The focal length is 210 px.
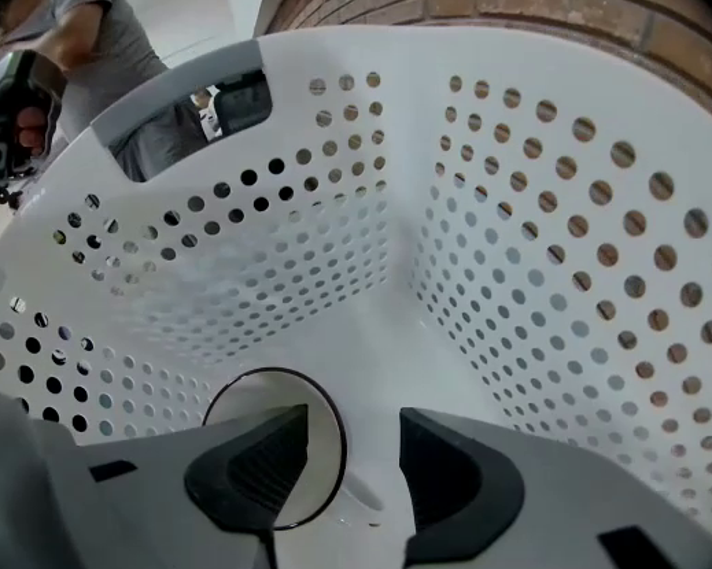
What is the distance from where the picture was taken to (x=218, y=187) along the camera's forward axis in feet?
0.303

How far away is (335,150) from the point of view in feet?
0.357

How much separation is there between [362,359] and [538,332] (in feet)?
0.472

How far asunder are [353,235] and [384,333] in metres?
0.097

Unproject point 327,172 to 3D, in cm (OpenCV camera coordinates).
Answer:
(-1.7, -6.7, 11.6)

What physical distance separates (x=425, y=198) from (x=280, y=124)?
0.096 m

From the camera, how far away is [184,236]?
9.8cm

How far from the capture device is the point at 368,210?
14.7 centimetres

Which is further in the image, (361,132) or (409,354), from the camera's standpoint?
(409,354)

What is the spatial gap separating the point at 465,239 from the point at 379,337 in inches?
4.67

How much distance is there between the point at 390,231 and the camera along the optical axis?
0.167m

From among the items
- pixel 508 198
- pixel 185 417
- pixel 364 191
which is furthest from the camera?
pixel 185 417

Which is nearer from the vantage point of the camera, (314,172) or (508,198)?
(508,198)

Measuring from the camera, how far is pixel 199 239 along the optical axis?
103 mm

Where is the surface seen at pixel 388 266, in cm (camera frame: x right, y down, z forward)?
(3.2, -1.7, 19.8)

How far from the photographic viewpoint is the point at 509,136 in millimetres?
64

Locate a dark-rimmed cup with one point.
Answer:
(323, 458)

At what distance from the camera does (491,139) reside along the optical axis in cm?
7.2
